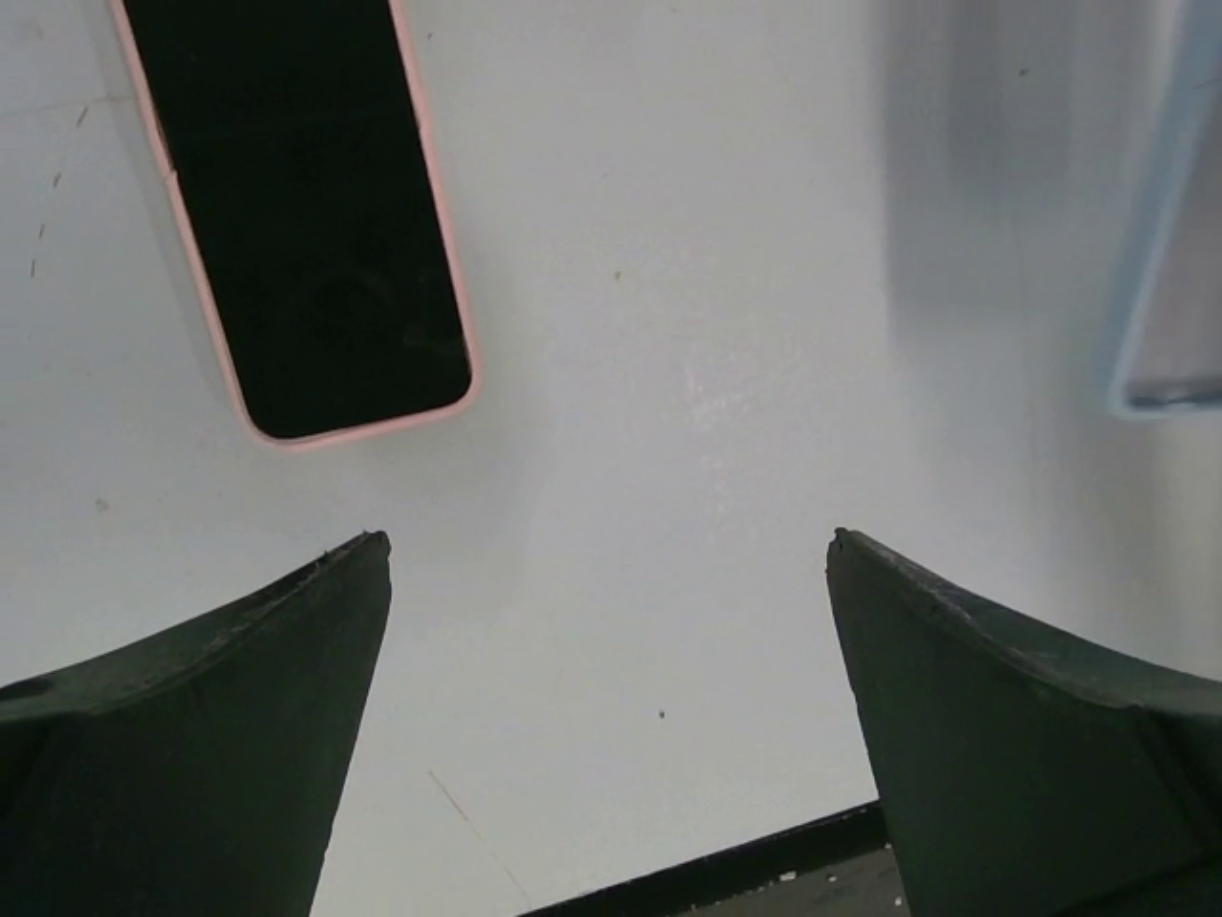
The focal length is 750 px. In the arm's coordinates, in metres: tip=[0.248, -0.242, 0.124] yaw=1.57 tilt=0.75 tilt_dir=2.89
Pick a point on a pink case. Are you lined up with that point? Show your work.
Pink case: pixel (159, 148)
Spot straight below the gripper: (540, 464)
Error right in the image ≈ -0.106 m
Error up in the image ≈ 0.096 m
Image right, in the arm's axes = (cos(yaw), sin(yaw)) = (cos(1.57), sin(1.57)) = (0.001, 1.000)
Image up, in the arm's axes = (-sin(yaw), cos(yaw)) = (-1.000, 0.001)
Move = error right × image right + error up × image up = -0.106 × (0.001, 1.000) + 0.096 × (-1.000, 0.001) = (-0.096, -0.106) m
Goal = tip + move = (0.248, -0.242) + (-0.096, -0.106) = (0.152, -0.348) m
Length of the move = √((-0.096)² + (-0.106)²) = 0.143 m
Lined up (within 0.02 m)? 0.143 ≥ 0.02, so no
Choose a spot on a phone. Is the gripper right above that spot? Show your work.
Phone: pixel (287, 119)
Spot straight below the gripper: (540, 464)
Error right in the image ≈ -0.072 m
Error up in the image ≈ 0.106 m
Image right, in the arm's axes = (cos(yaw), sin(yaw)) = (cos(1.57), sin(1.57)) = (0.001, 1.000)
Image up, in the arm's axes = (-sin(yaw), cos(yaw)) = (-1.000, 0.001)
Move = error right × image right + error up × image up = -0.072 × (0.001, 1.000) + 0.106 × (-1.000, 0.001) = (-0.106, -0.072) m
Goal = tip + move = (0.248, -0.242) + (-0.106, -0.072) = (0.142, -0.314) m
Length of the move = √((-0.106)² + (-0.072)²) = 0.128 m
Lined up (within 0.02 m)? 0.128 ≥ 0.02, so no
